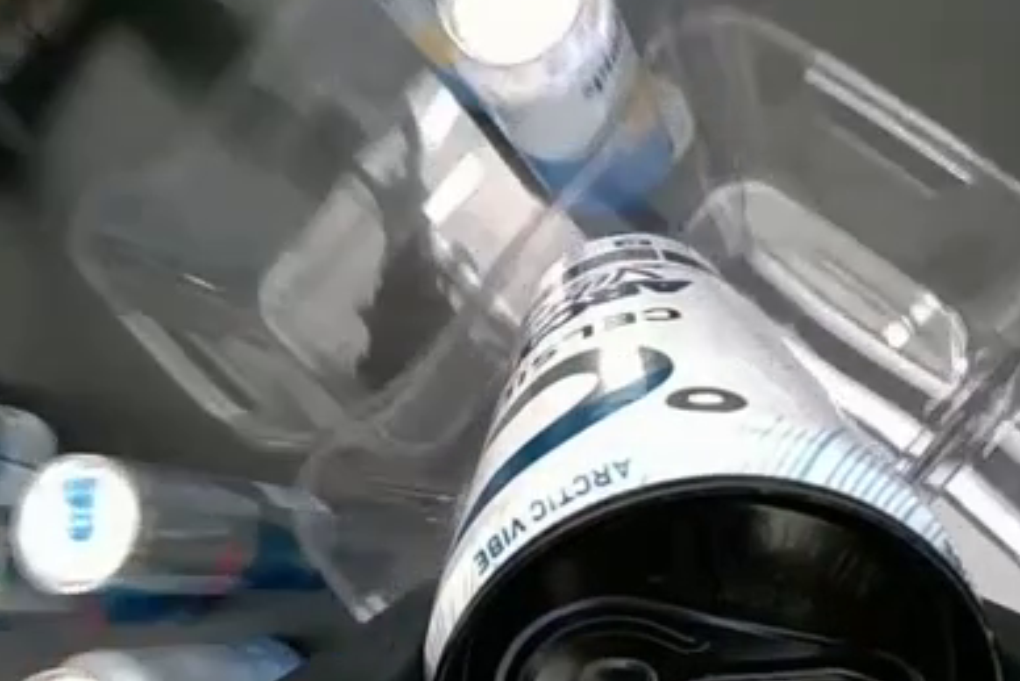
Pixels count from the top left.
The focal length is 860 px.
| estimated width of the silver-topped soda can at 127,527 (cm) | 5.0 |
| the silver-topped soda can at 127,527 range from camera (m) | 0.315 |
